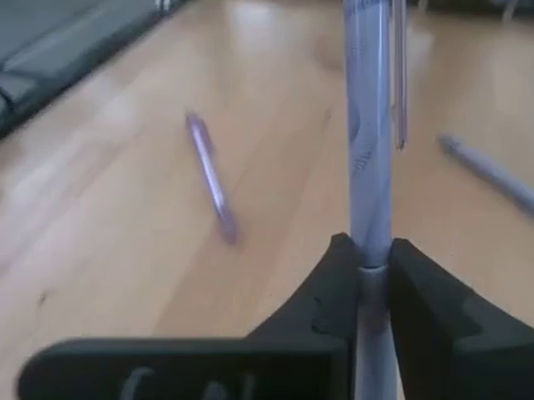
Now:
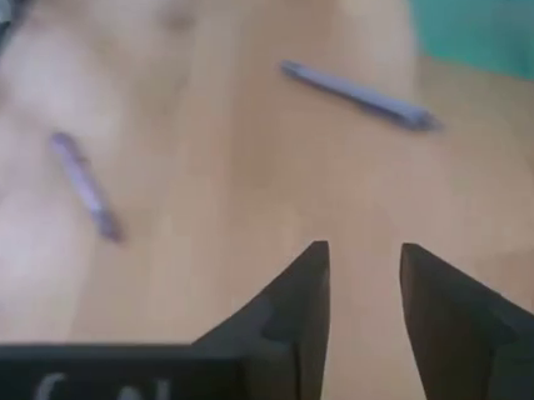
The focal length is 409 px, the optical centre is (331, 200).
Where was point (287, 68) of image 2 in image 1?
[446, 143]
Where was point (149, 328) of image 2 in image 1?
hidden
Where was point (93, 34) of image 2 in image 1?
[244, 47]
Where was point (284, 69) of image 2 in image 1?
[442, 142]
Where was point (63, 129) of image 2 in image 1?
[199, 116]
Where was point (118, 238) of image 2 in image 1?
[234, 240]
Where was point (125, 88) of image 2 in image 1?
[268, 102]
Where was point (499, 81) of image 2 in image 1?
out of view
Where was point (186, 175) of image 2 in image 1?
[322, 206]
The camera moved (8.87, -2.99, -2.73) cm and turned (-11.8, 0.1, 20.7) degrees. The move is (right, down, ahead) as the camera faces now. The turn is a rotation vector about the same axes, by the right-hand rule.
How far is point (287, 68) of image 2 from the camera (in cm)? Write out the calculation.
In image 1: (446, 143)
Lens distortion: small
Without the rotation = (446, 143) rotated by (11.8, -0.1, -20.7) degrees = (407, 15)
Disparity in x = 407 - 287 = 120 px
Pixels from centre = 407 - 331 = 76 px
Depth = (focal length * move right - pixels from centre * move ahead) / disparity = (409 * 8.87 - 76 * (-2.73)) / 120 = (3627.83 - (-207.48)) / 120 = 3835.31 / 120 = 32.0 cm
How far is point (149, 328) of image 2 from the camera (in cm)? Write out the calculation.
In image 1: hidden, so can't triangulate
Estimated depth ≈ 23.1 cm
